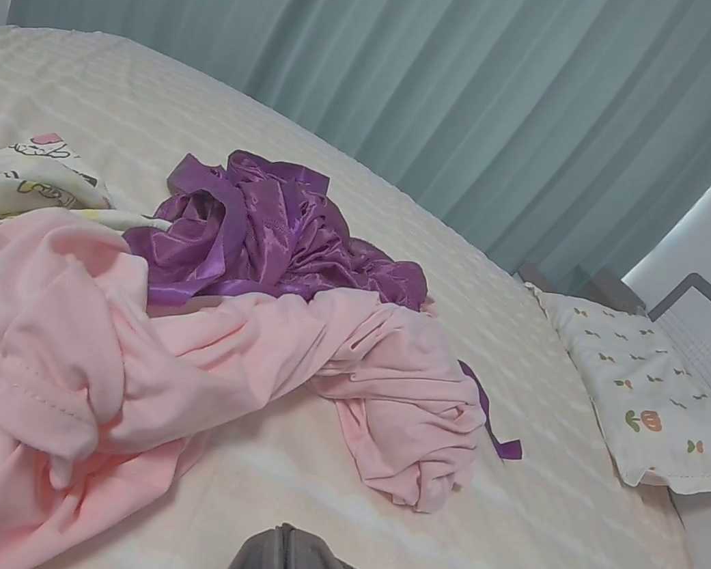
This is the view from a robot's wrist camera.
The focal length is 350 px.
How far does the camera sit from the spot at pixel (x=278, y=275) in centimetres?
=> 24.1
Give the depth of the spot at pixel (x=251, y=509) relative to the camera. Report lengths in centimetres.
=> 14.6
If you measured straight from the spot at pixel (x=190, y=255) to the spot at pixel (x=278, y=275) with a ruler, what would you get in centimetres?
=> 6.2
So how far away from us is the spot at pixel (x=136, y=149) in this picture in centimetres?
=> 36.5
